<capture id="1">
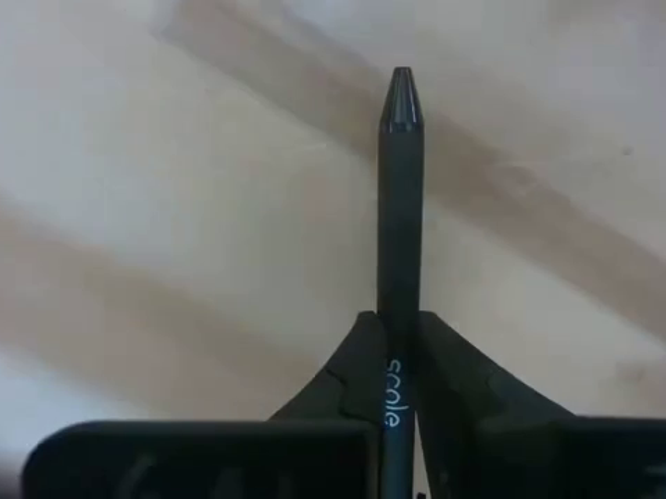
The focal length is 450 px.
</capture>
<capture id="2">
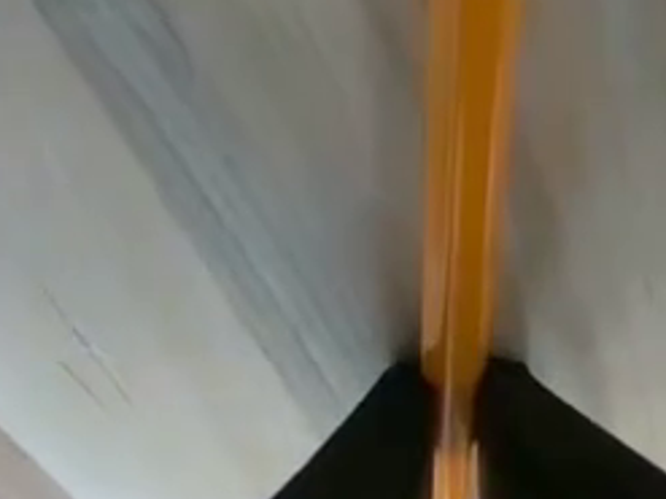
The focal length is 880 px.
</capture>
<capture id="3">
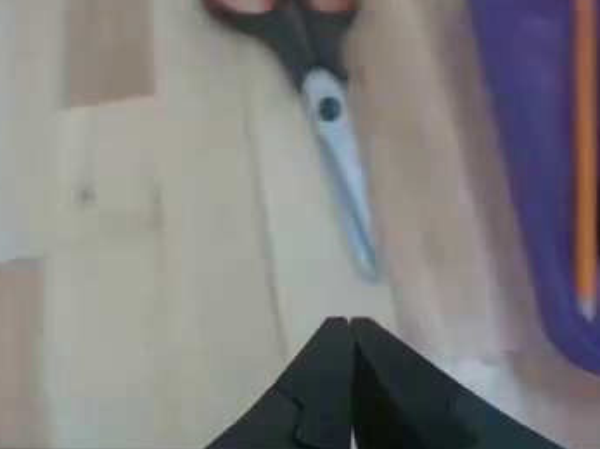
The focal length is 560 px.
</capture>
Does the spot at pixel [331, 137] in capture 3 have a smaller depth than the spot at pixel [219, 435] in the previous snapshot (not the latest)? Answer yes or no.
no
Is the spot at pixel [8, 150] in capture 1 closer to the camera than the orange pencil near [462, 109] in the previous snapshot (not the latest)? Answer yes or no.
no
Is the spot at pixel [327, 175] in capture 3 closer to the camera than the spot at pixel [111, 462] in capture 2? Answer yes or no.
no
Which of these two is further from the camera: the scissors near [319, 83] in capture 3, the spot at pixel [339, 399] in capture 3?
the scissors near [319, 83] in capture 3
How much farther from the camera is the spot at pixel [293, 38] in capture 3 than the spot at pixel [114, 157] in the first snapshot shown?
159 mm
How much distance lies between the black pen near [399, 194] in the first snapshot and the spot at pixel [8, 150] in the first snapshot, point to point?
91 mm
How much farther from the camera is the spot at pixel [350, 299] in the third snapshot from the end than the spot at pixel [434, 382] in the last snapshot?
46 mm
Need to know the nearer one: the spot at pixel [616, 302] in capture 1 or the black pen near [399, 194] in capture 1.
the black pen near [399, 194] in capture 1
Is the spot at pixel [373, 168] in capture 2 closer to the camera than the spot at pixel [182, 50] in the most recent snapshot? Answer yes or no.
yes
